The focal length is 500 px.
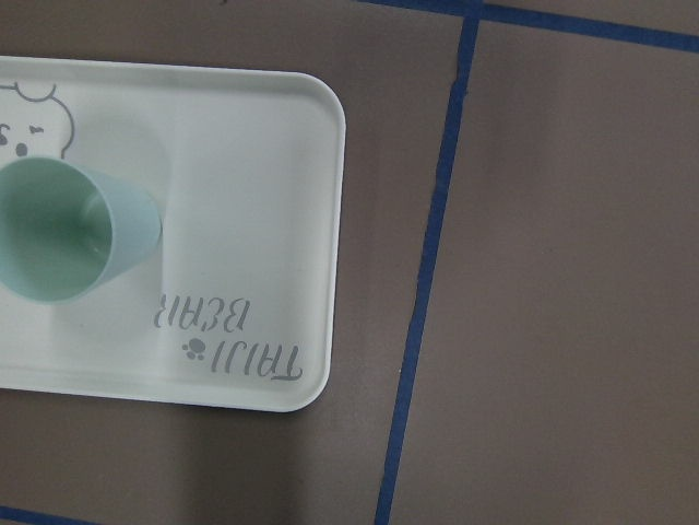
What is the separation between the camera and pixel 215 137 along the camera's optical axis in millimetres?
334

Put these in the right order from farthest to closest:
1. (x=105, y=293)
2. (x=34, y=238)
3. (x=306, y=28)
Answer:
(x=105, y=293) > (x=306, y=28) > (x=34, y=238)

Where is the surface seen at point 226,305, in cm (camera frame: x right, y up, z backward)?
(-8.5, -3.1, -34.6)

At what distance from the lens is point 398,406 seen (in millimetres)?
351

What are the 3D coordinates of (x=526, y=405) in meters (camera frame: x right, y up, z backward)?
(0.121, -0.099, -0.348)

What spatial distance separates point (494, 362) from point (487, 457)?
68 millimetres

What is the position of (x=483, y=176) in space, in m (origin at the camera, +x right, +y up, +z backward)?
(0.087, 0.055, -0.332)

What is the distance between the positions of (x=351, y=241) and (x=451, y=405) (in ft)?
0.437

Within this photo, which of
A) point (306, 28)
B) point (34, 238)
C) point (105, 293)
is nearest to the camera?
point (34, 238)

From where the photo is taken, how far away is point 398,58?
0.326m

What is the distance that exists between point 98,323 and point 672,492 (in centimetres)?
41.7

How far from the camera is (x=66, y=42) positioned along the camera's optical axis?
0.333 meters

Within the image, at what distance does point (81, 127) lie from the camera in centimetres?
33.7

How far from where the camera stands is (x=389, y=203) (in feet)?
1.103

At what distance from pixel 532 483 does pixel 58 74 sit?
42.5 centimetres

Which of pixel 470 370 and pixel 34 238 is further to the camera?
pixel 470 370

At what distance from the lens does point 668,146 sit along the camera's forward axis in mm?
326

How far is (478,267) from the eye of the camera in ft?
1.112

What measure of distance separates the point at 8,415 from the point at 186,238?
18.5 cm

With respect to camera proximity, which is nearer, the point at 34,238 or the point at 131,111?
the point at 34,238

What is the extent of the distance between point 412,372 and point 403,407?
1.01 inches

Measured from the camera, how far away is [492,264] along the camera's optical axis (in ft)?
1.110
